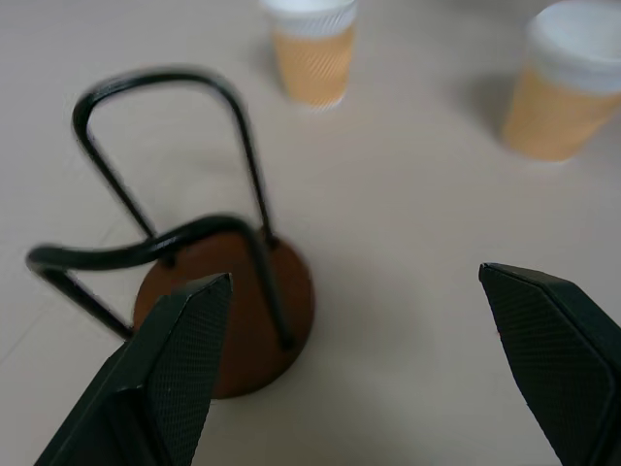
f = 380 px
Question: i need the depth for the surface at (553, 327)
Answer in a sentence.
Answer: From the lens, the surface at (553, 327) is about 7.3 cm away.

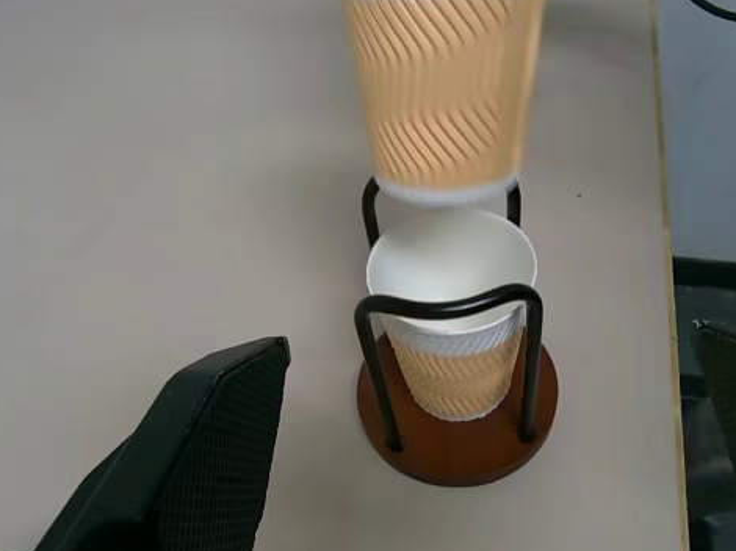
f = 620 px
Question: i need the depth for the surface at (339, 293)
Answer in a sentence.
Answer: From the lens, the surface at (339, 293) is about 36.2 cm away.

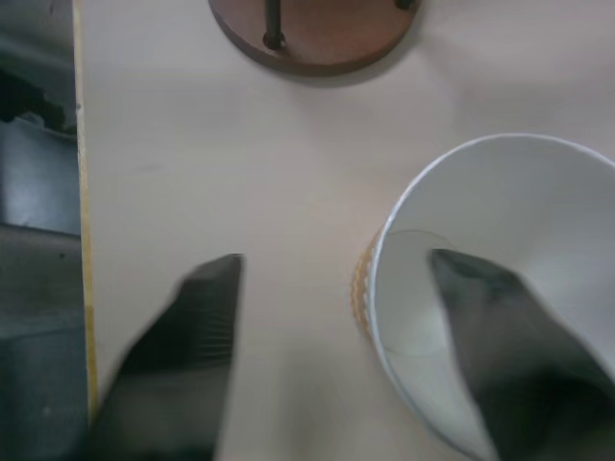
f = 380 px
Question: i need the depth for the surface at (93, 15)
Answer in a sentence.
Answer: From the lens, the surface at (93, 15) is about 17.4 cm away.

